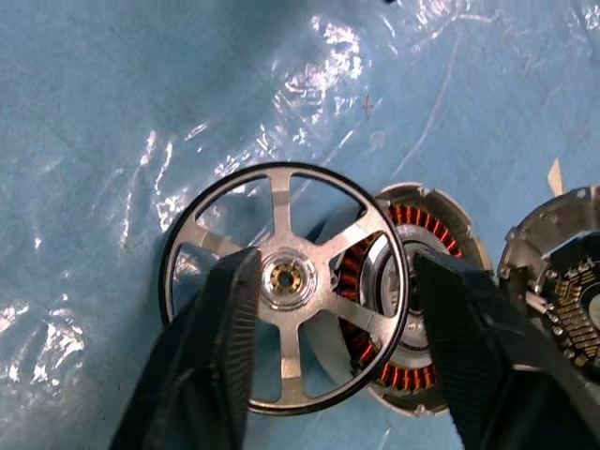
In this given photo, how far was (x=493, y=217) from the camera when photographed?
242 millimetres

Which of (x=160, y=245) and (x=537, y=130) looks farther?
(x=537, y=130)

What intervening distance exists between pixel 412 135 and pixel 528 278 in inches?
4.21

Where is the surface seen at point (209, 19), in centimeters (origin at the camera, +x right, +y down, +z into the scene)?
(-3.6, -8.9, 15.7)

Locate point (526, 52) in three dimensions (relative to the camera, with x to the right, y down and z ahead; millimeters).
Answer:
(192, -143, 300)

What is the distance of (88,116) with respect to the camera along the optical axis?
128mm

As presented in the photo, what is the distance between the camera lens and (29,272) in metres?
0.11

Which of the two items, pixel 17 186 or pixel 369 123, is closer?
pixel 17 186

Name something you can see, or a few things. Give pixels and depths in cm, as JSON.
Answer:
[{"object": "spoked rotor", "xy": [286, 282], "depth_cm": 12.1}]

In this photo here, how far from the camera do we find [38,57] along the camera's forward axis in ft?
0.40

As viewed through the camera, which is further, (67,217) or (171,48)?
(171,48)

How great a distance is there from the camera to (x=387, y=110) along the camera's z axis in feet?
0.68

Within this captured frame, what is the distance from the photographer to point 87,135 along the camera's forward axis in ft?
0.42

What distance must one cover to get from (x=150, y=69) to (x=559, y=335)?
17.9 cm

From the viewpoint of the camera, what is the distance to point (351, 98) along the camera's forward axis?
19.4cm

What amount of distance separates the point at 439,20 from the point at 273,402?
0.26m

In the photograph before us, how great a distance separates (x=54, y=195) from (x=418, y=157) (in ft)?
0.59

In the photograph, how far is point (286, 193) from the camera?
0.416ft
